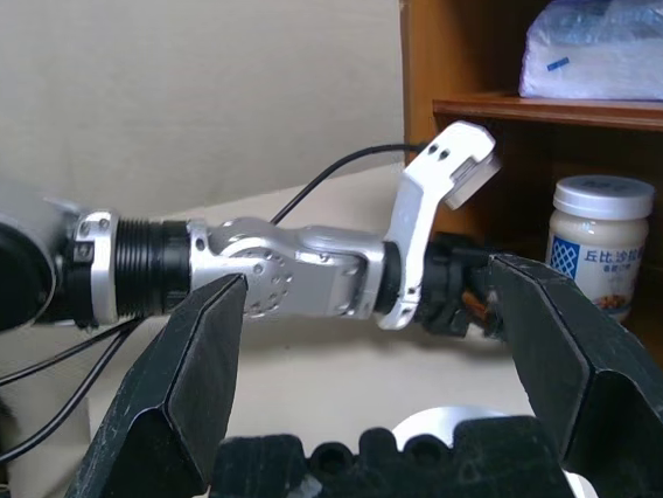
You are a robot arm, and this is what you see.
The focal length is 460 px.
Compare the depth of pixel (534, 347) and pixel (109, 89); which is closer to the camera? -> pixel (534, 347)
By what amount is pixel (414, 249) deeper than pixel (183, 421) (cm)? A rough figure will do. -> 19 cm
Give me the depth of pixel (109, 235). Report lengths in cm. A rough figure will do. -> 22 cm
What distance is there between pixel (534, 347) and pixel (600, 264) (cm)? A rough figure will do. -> 20 cm
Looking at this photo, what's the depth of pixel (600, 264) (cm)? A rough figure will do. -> 25 cm
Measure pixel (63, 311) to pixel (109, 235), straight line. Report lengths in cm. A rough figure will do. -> 4 cm
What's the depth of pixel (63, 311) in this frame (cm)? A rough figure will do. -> 22 cm
